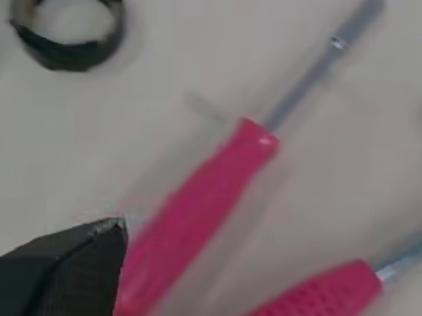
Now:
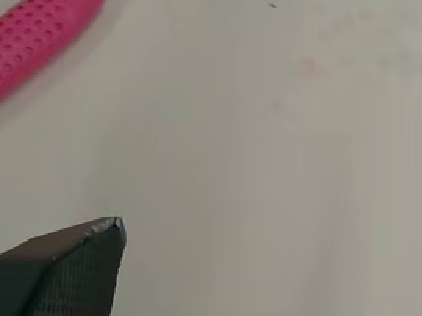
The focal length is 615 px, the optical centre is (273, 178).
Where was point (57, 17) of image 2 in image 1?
[339, 312]
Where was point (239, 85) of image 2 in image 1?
out of view
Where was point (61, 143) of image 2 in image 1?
out of view
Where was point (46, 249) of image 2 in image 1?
on the gripper
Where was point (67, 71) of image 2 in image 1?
out of view
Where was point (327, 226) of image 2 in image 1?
out of view
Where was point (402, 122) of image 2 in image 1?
out of view
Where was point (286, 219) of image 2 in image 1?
out of view
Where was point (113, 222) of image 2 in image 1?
on the gripper
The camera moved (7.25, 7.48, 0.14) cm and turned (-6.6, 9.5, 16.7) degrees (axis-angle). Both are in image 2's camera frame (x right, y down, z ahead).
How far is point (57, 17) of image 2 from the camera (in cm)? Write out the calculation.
Match in image 1: (339, 312)
Lens distortion: small
With the camera's turn undone = (339, 312) rotated by (6.6, -9.5, -16.7) degrees = (263, 230)
Disparity in y = 230 - 17 = 213 px
Pixels from centre = 230 - 178 = 52 px
Depth = (focal length * move down - pixels from centre * move ahead) / disparity = (615 * 7.48 - 52 * 0.14) / 213 = (4600.2 - 7.28) / 213 = 4592.92 / 213 = 21.6 cm
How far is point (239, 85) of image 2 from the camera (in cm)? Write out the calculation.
Match in image 1: out of view, so can't triangulate
Depth by eye ≈ 24.2 cm
